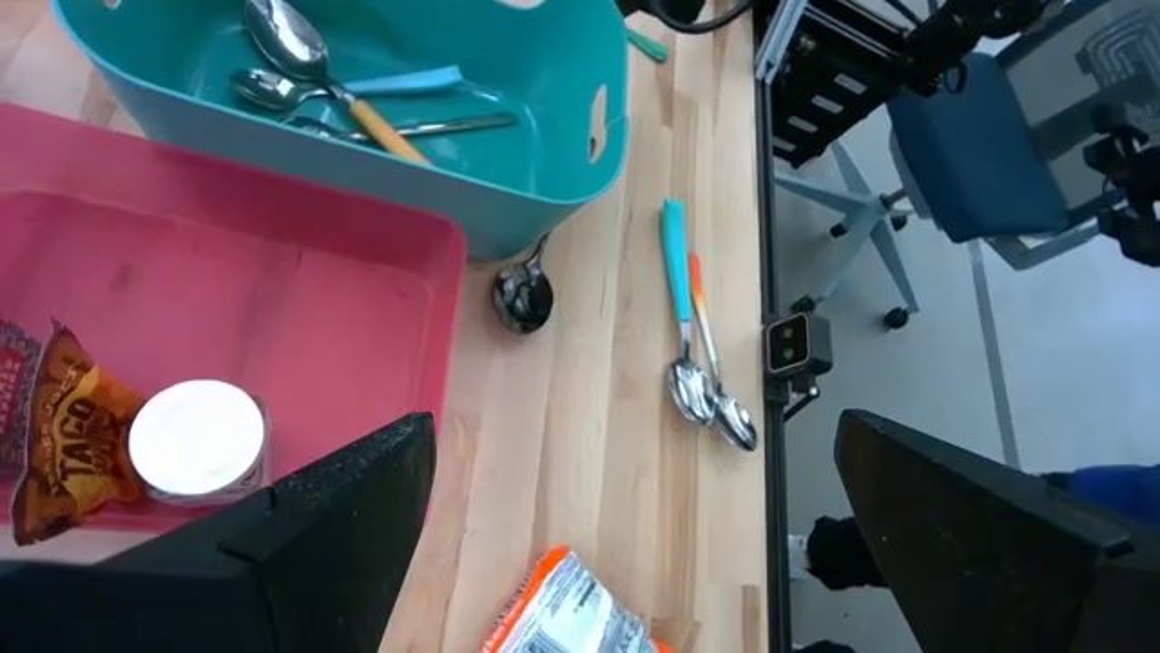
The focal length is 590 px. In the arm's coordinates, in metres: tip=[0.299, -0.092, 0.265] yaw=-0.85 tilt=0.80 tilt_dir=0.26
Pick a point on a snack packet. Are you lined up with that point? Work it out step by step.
Snack packet: pixel (19, 345)
Where the gripper would land, going straight down: (411, 514)
Offset right in the picture: about -0.182 m
Offset up in the picture: about 0.064 m
Picture right, in the arm's axes = (cos(yaw), sin(yaw)) = (cos(-0.85), sin(-0.85)) = (0.660, -0.751)
Picture up, in the arm's axes = (-sin(yaw), cos(yaw)) = (0.751, 0.660)
Move = offset right * picture right + offset up * picture up = -0.182 * (0.660, -0.751) + 0.064 * (0.751, 0.660) = (-0.072, 0.179) m
New position = tip + move = (0.299, -0.092) + (-0.072, 0.179) = (0.227, 0.087) m
Distance to move = sqrt((-0.072)^2 + 0.179^2) = 0.193 m
Lined up (within 0.02 m)? 0.193 >= 0.02, so no
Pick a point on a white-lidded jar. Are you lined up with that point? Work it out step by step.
White-lidded jar: pixel (200, 432)
Where the gripper would land, going straight down: (411, 514)
Offset right in the picture: about -0.097 m
Offset up in the picture: about 0.021 m
Picture right, in the arm's axes = (cos(yaw), sin(yaw)) = (cos(-0.85), sin(-0.85)) = (0.660, -0.751)
Picture up, in the arm's axes = (-sin(yaw), cos(yaw)) = (0.751, 0.660)
Move = offset right * picture right + offset up * picture up = -0.097 * (0.660, -0.751) + 0.021 * (0.751, 0.660) = (-0.048, 0.087) m
New position = tip + move = (0.299, -0.092) + (-0.048, 0.087) = (0.251, -0.005) m
Distance to move = sqrt((-0.048)^2 + 0.087^2) = 0.099 m
Lined up (within 0.02 m)? 0.099 >= 0.02, so no
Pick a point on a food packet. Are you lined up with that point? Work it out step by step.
Food packet: pixel (566, 617)
Where the gripper would land, going straight down: (411, 514)
Offset right in the picture: about 0.085 m
Offset up in the picture: about -0.056 m
Picture right, in the arm's axes = (cos(yaw), sin(yaw)) = (cos(-0.85), sin(-0.85)) = (0.660, -0.751)
Picture up, in the arm's axes = (-sin(yaw), cos(yaw)) = (0.751, 0.660)
Move = offset right * picture right + offset up * picture up = 0.085 * (0.660, -0.751) + (-0.056) * (0.751, 0.660) = (0.014, -0.101) m
New position = tip + move = (0.299, -0.092) + (0.014, -0.101) = (0.313, -0.193) m
Distance to move = sqrt(0.014^2 + (-0.101)^2) = 0.102 m
Lined up (within 0.02 m)? 0.102 >= 0.02, so no
